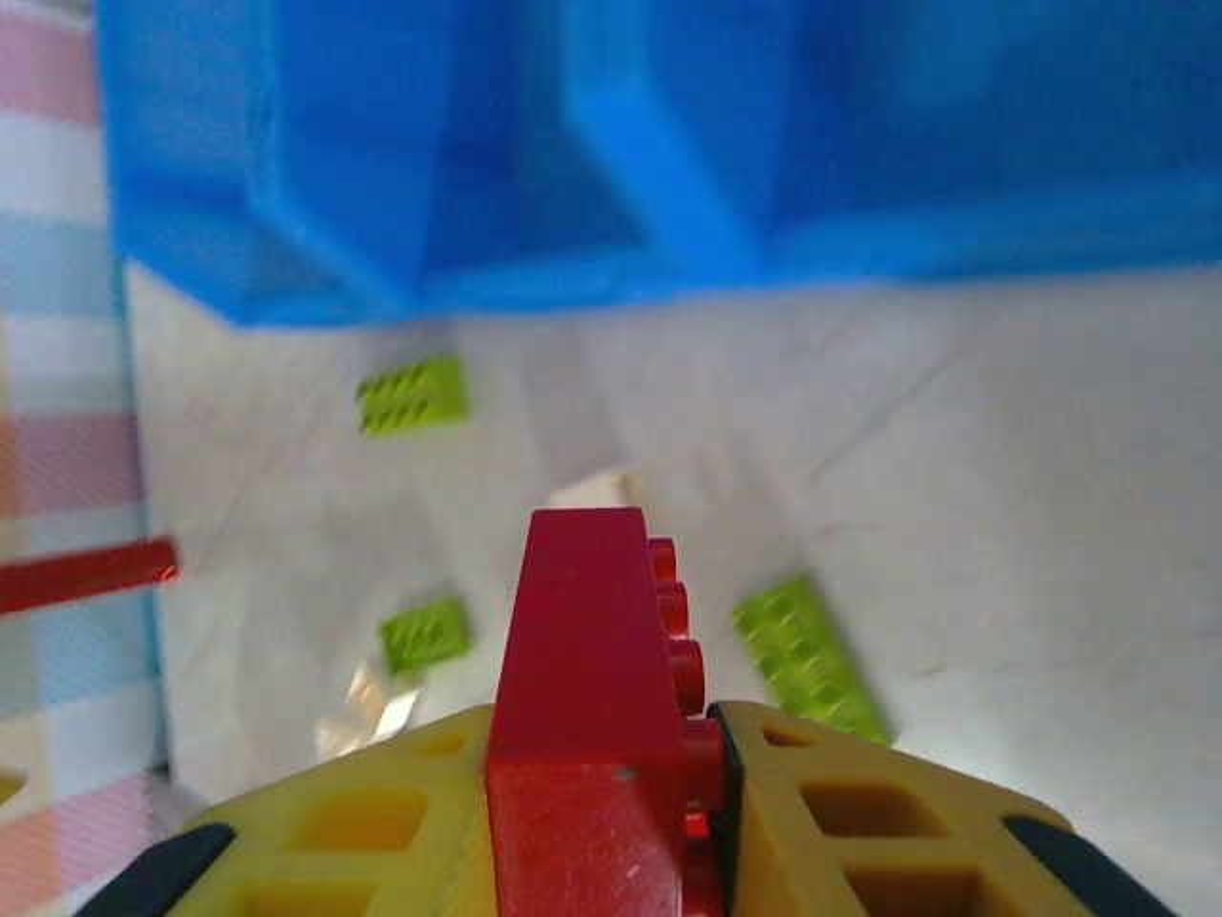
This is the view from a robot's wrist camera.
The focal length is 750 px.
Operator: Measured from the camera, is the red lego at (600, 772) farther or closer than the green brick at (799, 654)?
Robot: closer
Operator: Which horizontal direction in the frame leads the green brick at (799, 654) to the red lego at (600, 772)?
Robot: left
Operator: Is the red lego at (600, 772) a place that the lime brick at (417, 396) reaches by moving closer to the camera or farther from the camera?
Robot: closer
